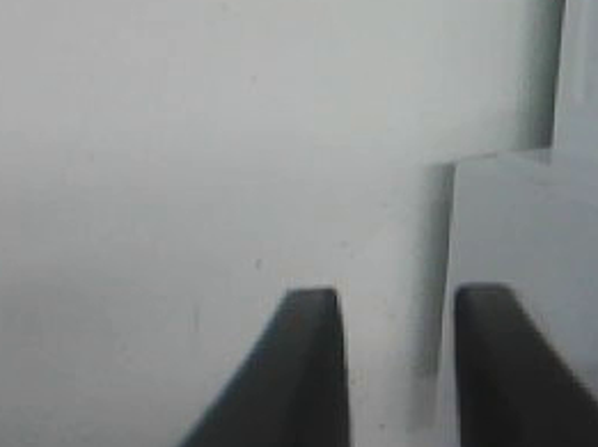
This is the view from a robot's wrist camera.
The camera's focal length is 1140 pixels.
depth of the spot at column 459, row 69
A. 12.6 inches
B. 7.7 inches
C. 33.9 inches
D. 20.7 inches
A. 12.6 inches
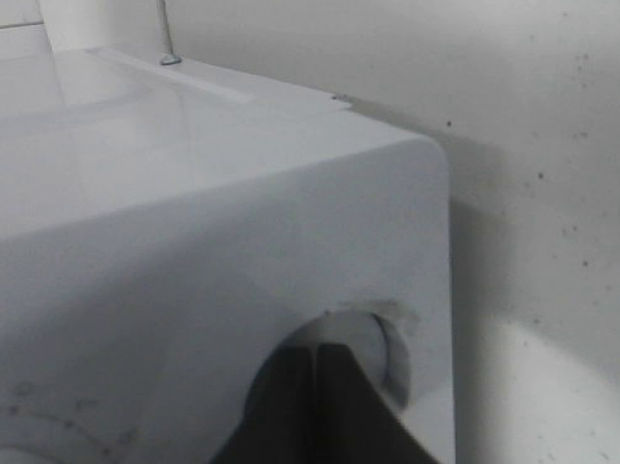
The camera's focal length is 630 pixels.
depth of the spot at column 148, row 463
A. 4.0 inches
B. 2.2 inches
A. 4.0 inches
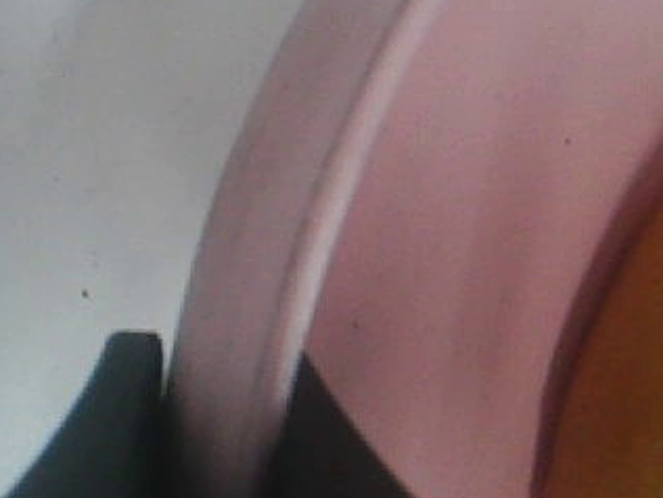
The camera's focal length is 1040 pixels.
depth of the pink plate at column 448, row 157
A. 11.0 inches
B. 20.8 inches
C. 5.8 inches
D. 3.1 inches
C. 5.8 inches
